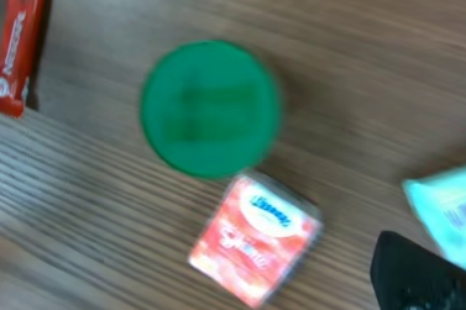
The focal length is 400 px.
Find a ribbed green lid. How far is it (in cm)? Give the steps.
Pixel: (211, 105)
Endpoints: (141, 109), (279, 109)
Size in pixels = 279 - 141 = 138 px
True size ≈ 6.5 cm
Distance from the camera = focal length * true size / size in pixels = 400 * 6.5 / 138 = 18.8 cm
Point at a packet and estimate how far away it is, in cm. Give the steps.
Pixel: (263, 229)
Endpoints: (221, 285), (288, 190)
Size in pixels = sqrt((288 - 221)^2 + (285 - 190)^2) = 116 px
True size ≈ 7.5 cm
Distance from the camera = focal length * true size / size in pixels = 400 * 7.5 / 116 = 25.9 cm
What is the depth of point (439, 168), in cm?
23.8
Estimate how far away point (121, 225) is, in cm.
30.3
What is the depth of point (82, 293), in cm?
32.2
